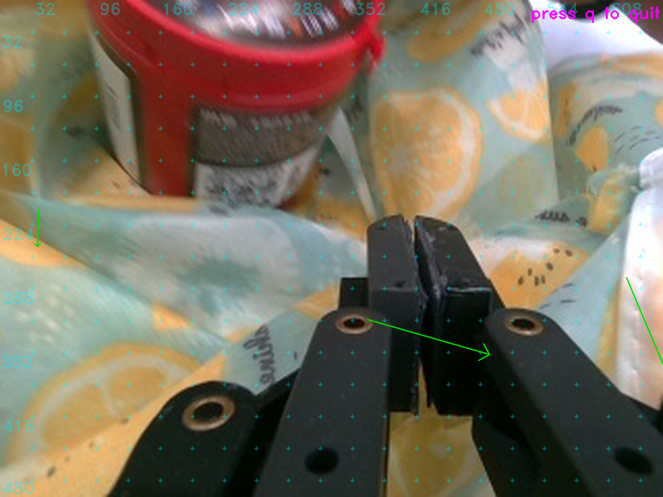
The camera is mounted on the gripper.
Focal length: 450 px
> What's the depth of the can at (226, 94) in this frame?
The camera is 9.4 centimetres from the can at (226, 94).
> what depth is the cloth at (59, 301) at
It's roughly 10.7 centimetres from the lens.
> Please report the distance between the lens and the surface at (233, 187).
Looks like 12.6 centimetres.
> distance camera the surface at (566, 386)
That's 5.6 centimetres.
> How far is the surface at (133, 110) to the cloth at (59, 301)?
The distance is about 4.7 centimetres.
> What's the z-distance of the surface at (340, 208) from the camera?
Roughly 15.8 centimetres from the viewpoint.
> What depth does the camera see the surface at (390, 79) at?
I'd say 14.2 centimetres.
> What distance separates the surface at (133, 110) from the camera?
Around 10.8 centimetres.
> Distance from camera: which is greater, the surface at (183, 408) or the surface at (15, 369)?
The surface at (15, 369) is more distant.
